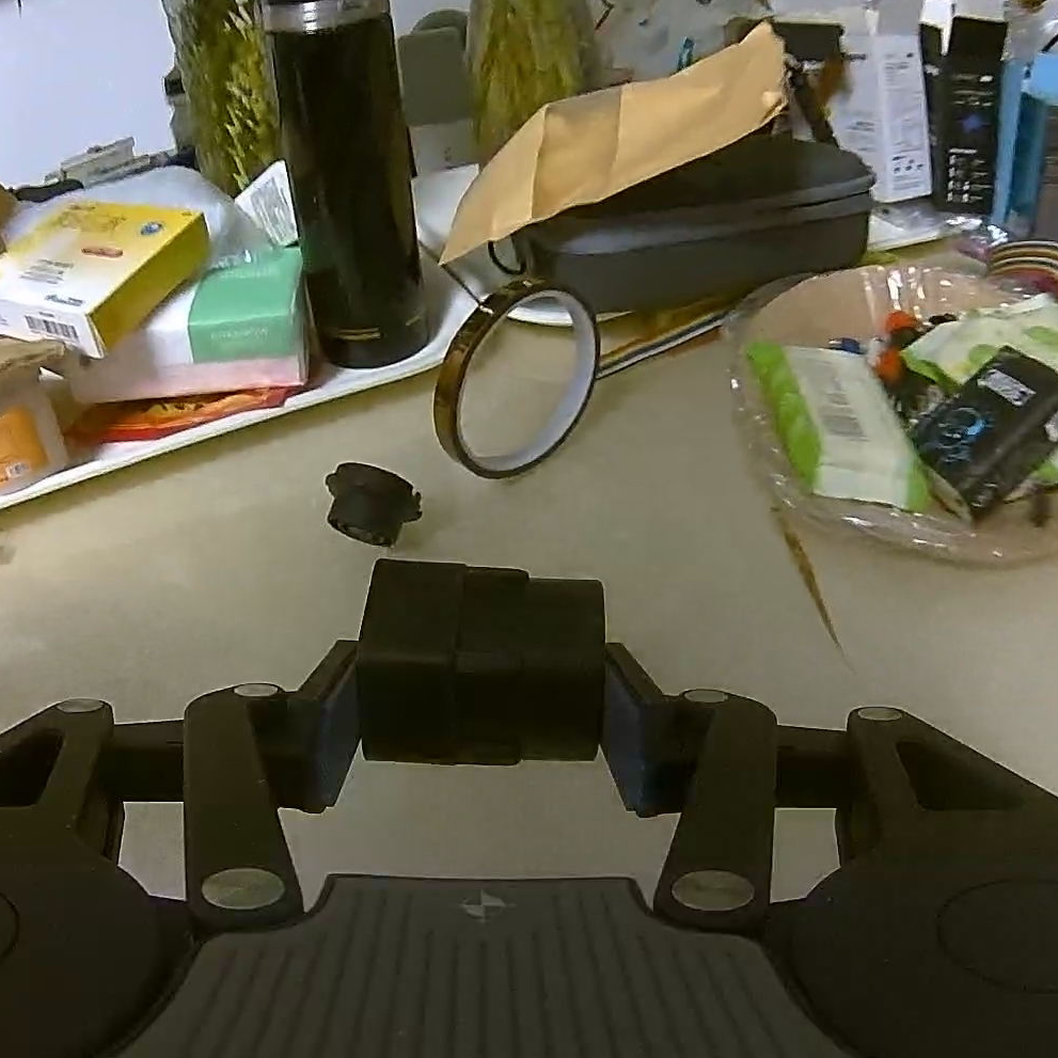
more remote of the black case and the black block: The black case.
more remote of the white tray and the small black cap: The white tray.
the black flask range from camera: 0.371 m.
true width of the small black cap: 0.038 m.
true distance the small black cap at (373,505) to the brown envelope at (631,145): 0.228 m.
